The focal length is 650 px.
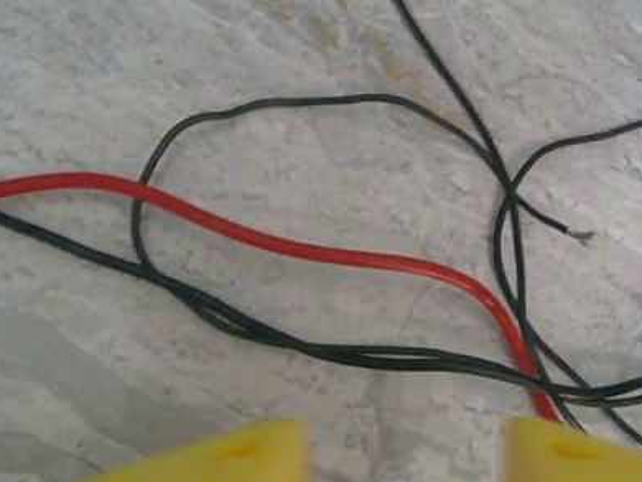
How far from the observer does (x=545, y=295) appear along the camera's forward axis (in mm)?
152

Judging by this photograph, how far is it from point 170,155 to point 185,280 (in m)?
0.03

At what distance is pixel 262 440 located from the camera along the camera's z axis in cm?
8.5

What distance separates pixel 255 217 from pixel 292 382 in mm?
36

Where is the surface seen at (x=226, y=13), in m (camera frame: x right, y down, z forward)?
(-0.021, -0.052, 0.148)

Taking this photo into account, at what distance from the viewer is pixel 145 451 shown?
0.14 m

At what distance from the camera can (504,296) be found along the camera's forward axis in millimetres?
151

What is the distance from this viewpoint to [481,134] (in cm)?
15.4

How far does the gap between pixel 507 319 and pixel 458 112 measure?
5.1cm

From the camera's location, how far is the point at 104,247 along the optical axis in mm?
139

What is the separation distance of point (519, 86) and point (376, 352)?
0.07m

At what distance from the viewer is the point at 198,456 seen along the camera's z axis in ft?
0.27

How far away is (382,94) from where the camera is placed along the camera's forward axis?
15.1 cm

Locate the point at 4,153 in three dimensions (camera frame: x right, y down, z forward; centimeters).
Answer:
(-6.4, -1.8, 13.8)

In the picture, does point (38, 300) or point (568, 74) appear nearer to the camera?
point (38, 300)

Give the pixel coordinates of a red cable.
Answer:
(272, 244)
